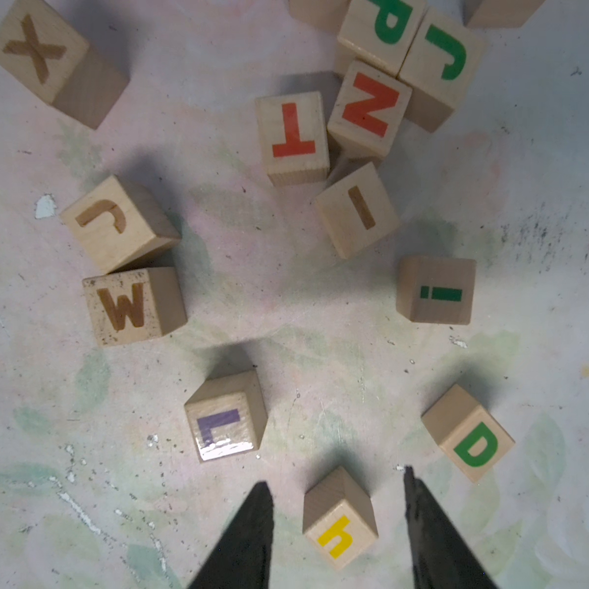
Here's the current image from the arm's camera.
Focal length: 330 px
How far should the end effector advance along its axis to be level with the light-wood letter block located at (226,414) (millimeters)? 57 mm
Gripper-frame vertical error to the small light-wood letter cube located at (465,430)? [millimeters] down 41 mm
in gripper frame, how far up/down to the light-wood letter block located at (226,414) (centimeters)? down 2.7 cm
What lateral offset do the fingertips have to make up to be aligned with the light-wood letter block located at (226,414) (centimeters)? left 5.1 cm
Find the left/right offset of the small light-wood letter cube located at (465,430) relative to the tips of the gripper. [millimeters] right 68 mm
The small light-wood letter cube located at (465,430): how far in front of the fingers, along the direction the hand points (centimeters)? 6.1 cm
